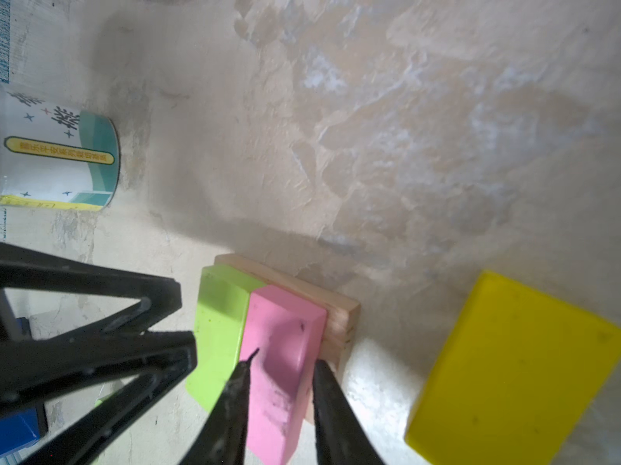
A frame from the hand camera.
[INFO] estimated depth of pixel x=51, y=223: 284 millimetres.
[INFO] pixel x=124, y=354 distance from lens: 72 millimetres.
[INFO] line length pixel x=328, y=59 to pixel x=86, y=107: 259 millimetres.
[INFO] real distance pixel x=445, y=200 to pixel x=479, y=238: 16 millimetres.
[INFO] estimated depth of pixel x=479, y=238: 96 millimetres.
